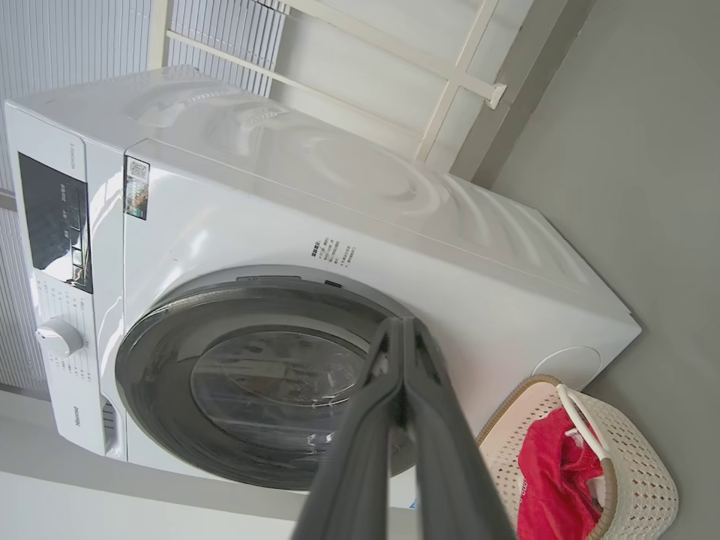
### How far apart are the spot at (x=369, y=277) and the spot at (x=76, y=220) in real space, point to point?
roughly 33.9 cm

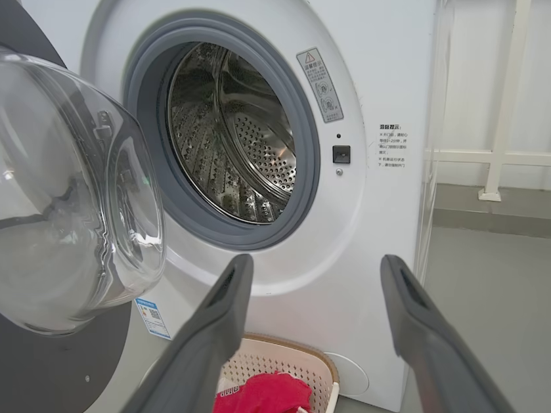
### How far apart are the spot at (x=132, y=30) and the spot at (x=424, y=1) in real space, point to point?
roughly 38.8 cm

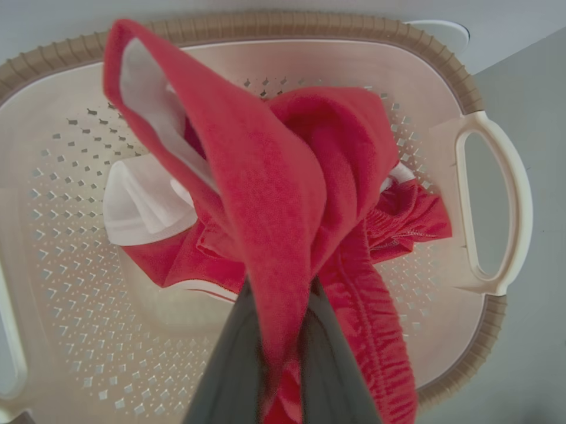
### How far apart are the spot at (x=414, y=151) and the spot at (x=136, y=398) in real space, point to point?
roughly 27.0 cm

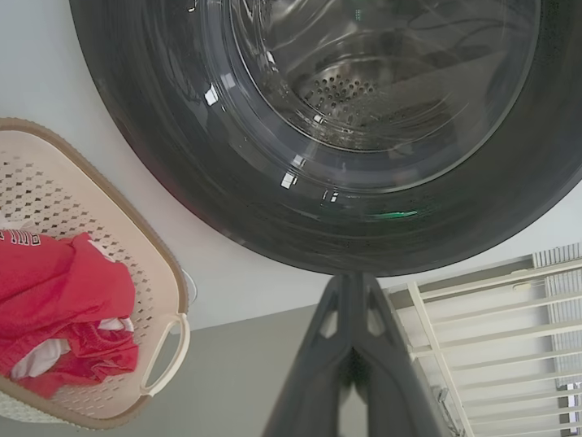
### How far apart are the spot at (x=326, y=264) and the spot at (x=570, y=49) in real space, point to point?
roughly 32.8 cm

